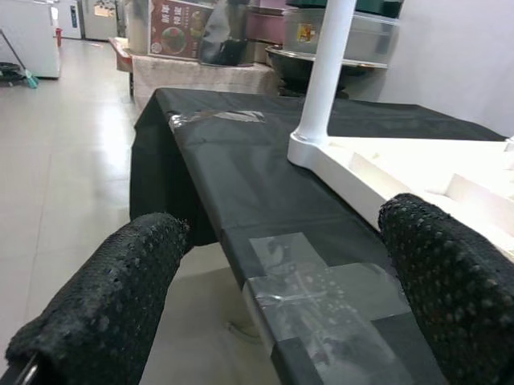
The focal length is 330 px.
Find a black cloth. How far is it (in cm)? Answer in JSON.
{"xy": [95, 330], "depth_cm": 5.7}
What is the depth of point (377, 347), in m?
0.20
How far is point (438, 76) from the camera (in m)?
0.99
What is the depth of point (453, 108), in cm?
96.2
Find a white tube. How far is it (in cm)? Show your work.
Position in the image: (311, 131)
Endpoints: (313, 66), (340, 73)
Size in pixels = √((340 − 313)² + (73 − 66)²) = 28 px
True size ≈ 3.5 cm
Distance = focal length × true size ÷ size in pixels = 330 × 3.5 ÷ 28 = 41.2 cm
